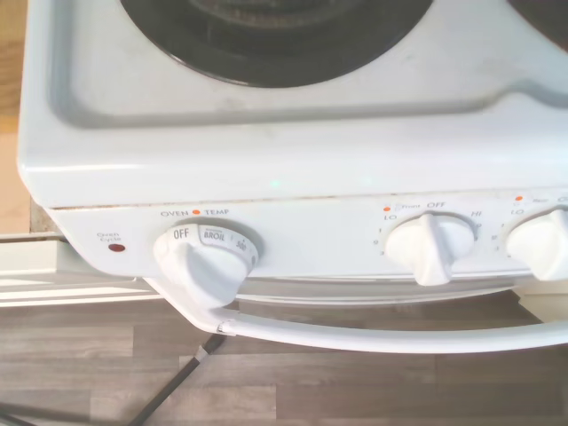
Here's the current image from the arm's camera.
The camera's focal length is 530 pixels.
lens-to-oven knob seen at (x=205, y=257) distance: 303mm
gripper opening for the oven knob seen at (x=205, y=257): 56mm
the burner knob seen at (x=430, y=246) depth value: 286mm
